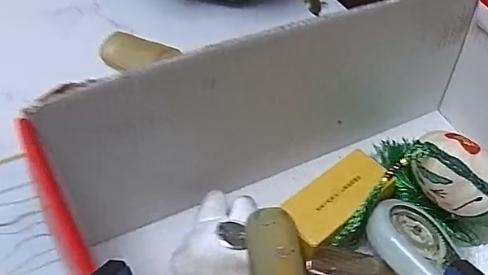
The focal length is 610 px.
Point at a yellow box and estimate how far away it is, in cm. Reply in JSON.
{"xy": [324, 205], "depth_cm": 32.4}
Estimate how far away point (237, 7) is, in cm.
50.0
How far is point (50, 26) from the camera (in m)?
0.455
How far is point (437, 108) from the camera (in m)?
0.436
